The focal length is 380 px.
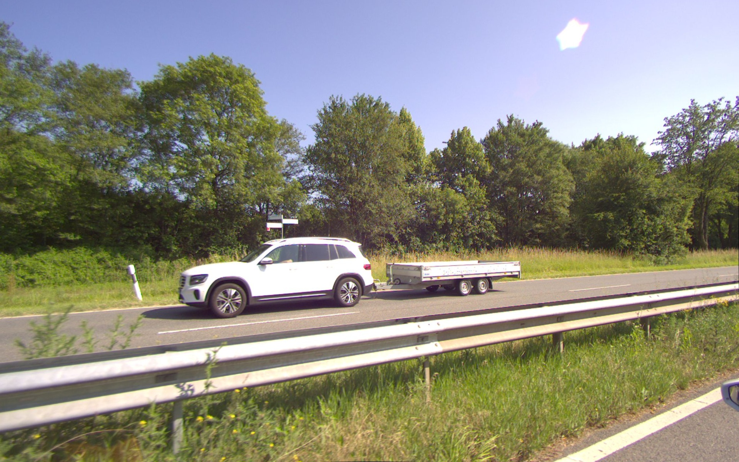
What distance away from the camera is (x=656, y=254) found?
2769cm

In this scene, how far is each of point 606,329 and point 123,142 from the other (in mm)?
22216

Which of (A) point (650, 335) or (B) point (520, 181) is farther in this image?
(B) point (520, 181)

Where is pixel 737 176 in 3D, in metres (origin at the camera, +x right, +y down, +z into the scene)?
(39.44, -5.92, 40.96)

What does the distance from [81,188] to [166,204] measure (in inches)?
301

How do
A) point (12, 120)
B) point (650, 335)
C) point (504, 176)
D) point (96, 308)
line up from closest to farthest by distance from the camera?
point (650, 335), point (96, 308), point (12, 120), point (504, 176)

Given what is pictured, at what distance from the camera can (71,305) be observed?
924 cm

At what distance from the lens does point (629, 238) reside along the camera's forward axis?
1086 inches

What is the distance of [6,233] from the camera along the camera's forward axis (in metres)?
18.6

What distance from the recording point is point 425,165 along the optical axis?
34.0m

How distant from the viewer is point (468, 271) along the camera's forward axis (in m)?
11.4

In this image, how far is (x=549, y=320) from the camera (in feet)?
13.9

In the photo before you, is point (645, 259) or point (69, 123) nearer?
point (69, 123)

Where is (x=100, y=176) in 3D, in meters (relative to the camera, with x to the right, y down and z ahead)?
(-13.23, -2.68, 18.46)

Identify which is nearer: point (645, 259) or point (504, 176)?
point (645, 259)

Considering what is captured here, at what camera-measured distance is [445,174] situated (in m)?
34.8

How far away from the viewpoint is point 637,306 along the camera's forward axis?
510 cm

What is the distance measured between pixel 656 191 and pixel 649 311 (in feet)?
92.5

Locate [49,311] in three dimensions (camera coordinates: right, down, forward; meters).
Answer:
(-7.51, 1.73, 8.82)

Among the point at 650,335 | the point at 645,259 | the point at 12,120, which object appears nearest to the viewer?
the point at 650,335

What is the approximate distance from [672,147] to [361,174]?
108ft

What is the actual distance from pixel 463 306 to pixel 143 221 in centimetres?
1952

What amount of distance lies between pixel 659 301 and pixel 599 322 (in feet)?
5.55
